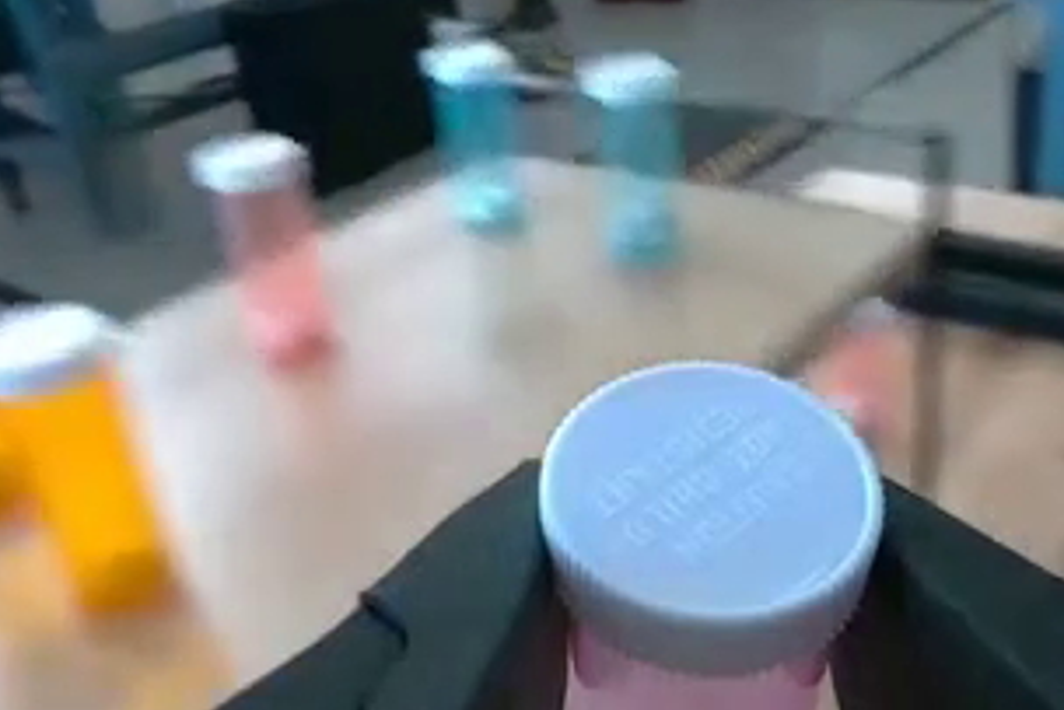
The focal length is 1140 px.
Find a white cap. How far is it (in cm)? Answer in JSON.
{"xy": [708, 470], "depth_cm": 9.0}
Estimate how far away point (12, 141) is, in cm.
356.5
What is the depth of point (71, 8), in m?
3.264
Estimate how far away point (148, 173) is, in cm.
366.9
